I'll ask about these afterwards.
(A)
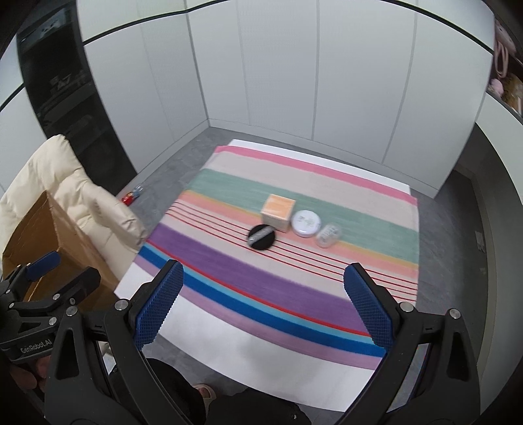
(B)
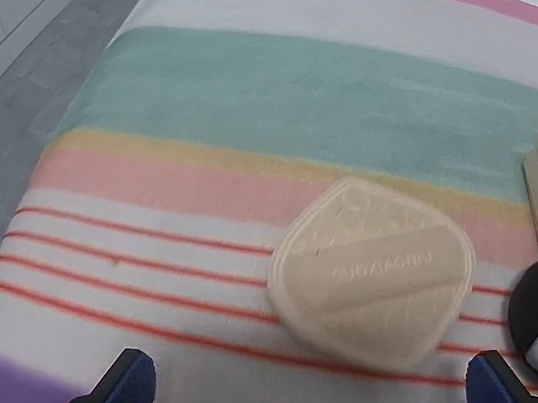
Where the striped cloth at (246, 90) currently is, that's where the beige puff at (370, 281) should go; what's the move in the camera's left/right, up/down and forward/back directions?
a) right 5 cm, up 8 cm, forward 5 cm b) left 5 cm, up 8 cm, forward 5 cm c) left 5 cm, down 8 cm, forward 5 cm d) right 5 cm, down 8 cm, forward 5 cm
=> b) left 5 cm, up 8 cm, forward 5 cm
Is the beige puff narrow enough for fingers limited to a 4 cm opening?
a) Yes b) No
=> b) No
